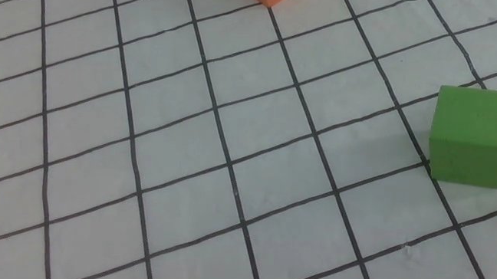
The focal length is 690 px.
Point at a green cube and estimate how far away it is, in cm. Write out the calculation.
Position in the image: (469, 136)
Opposite edges: (463, 184), (475, 88)
Size in the image = √((475 − 463)² + (184 − 88)²) = 97 px
Real size ≈ 4.8 cm
Distance = focal length × real size / size in the image = 690 × 4.8 / 97 = 34.1 cm
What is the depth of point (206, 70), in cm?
41.9
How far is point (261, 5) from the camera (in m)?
0.45
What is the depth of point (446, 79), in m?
0.39
